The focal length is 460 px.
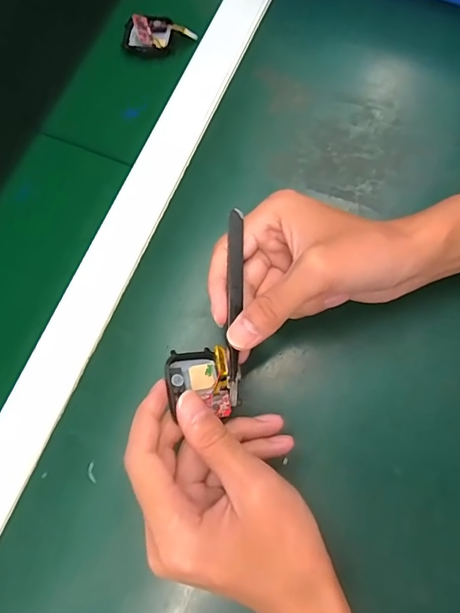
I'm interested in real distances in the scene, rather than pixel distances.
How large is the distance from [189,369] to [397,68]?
321 millimetres

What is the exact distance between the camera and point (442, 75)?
39.8cm

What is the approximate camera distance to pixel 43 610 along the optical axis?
29.0cm

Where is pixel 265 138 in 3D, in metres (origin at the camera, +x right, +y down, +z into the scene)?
(0.029, -0.138, 0.374)

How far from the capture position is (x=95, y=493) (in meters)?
0.309

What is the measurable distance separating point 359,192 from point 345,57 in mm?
139

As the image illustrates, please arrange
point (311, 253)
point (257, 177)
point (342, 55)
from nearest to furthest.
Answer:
point (311, 253) < point (257, 177) < point (342, 55)

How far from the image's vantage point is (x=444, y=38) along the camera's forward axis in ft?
1.338

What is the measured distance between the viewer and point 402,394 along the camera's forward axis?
314 mm

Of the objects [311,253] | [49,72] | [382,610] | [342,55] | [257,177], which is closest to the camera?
[311,253]

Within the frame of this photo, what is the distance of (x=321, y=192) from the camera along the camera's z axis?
36.4cm

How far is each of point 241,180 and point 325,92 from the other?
11.2cm

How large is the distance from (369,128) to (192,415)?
28.0cm

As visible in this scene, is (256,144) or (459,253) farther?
(256,144)

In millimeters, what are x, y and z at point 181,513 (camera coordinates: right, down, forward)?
(-23, 99, 219)

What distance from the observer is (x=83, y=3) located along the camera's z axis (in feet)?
3.934

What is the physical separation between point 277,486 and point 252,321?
0.295 ft

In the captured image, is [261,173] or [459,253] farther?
[261,173]

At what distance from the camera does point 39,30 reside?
1190 mm

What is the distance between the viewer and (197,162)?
1.206 ft

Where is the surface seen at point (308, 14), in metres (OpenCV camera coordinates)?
(0.073, -0.270, 0.421)

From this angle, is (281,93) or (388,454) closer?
(388,454)

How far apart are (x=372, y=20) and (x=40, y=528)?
1.637 feet
